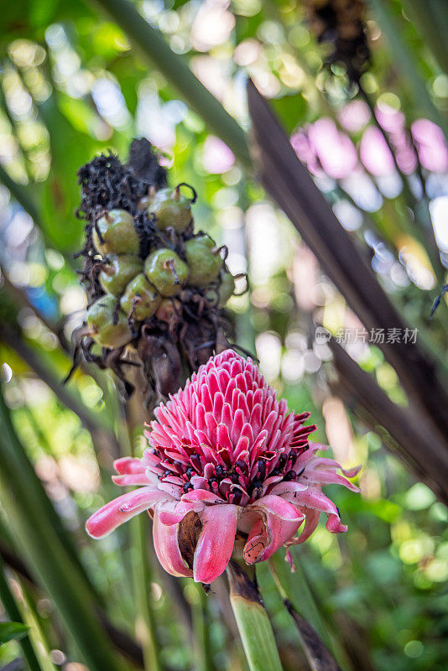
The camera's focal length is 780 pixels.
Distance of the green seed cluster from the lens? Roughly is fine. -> 41 cm
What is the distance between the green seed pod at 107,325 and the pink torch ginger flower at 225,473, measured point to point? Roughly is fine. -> 11 cm
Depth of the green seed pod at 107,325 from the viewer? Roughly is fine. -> 42 cm
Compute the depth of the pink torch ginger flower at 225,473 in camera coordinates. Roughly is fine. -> 35 cm
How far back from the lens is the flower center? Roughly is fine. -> 36 cm
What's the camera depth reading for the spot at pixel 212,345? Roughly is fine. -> 43 cm
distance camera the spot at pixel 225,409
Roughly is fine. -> 36 cm
